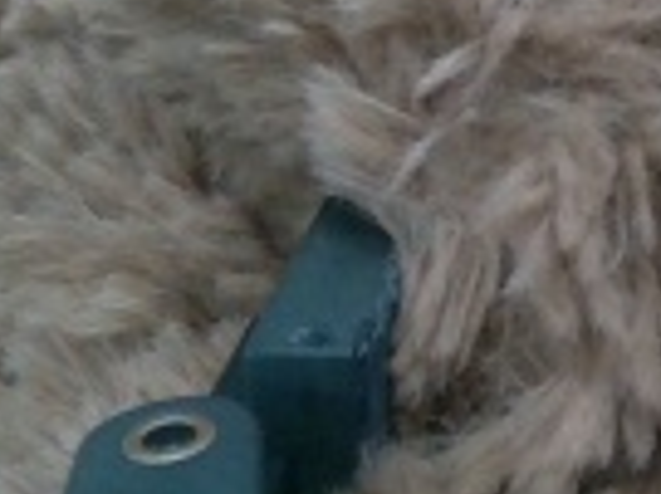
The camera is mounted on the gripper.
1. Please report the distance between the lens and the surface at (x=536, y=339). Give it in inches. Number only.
3.1
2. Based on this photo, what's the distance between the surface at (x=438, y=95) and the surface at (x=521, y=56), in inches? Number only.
0.3
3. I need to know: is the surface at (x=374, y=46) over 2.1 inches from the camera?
yes
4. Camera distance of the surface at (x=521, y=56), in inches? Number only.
3.2
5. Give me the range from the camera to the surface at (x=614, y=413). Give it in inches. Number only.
3.0
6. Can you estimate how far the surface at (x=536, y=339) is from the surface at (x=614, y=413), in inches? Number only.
0.3
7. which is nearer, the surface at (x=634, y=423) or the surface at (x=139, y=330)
surface at (x=634, y=423)
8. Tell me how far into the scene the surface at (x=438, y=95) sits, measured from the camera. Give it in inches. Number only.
3.3
